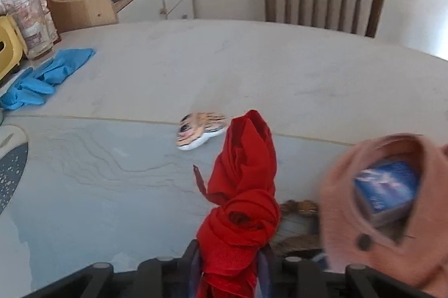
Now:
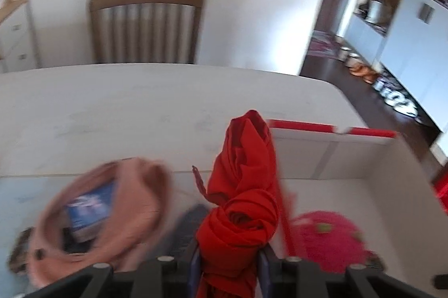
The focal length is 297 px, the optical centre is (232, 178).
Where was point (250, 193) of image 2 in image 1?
moved
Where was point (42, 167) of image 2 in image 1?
[286, 125]
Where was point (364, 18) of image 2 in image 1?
out of view
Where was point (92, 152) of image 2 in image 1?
[350, 119]
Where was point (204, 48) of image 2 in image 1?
[376, 38]
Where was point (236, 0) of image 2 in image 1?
out of view
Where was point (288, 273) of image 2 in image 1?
on the gripper
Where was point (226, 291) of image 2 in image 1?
moved
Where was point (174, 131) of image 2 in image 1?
[429, 115]
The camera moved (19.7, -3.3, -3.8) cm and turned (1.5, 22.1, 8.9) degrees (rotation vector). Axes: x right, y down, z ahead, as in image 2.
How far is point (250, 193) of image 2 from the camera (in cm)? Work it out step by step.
Match in image 1: it moved, so can't triangulate
Estimated depth ≈ 12.5 cm
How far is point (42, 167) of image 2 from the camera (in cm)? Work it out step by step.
Match in image 1: (286, 125)
Lens distortion: too large to triangulate
Estimated depth ≈ 36.0 cm
